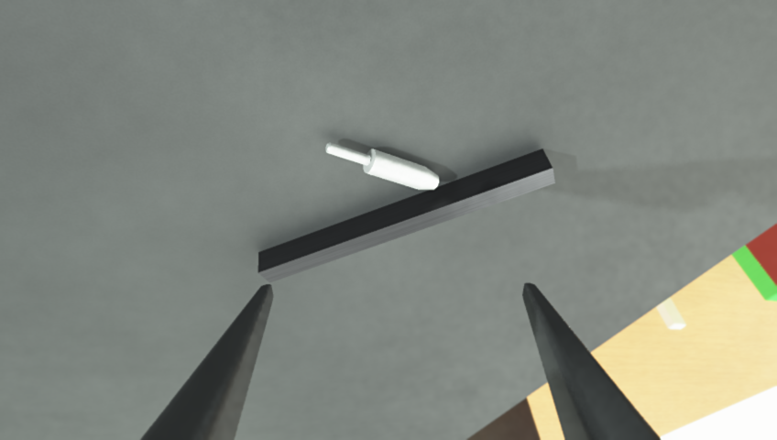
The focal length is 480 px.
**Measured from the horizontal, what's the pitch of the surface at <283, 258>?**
approx. 89 deg

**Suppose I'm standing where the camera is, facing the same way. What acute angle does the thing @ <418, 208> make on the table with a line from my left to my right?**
approx. 21 deg

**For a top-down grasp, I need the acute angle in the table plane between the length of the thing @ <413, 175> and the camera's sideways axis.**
approx. 31 deg

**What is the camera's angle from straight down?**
approx. 51 deg

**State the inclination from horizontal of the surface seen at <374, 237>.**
approx. 0 deg

